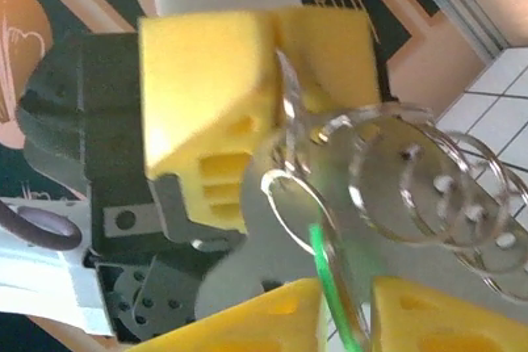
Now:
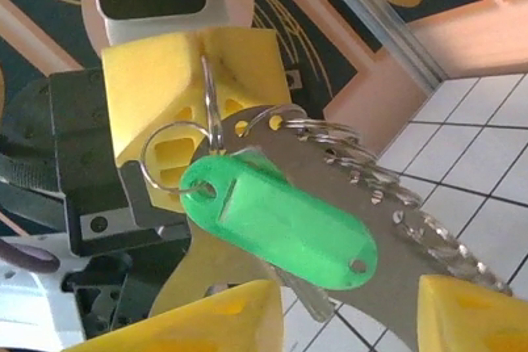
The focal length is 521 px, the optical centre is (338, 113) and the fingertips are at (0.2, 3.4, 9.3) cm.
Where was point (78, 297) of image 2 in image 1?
[100, 274]
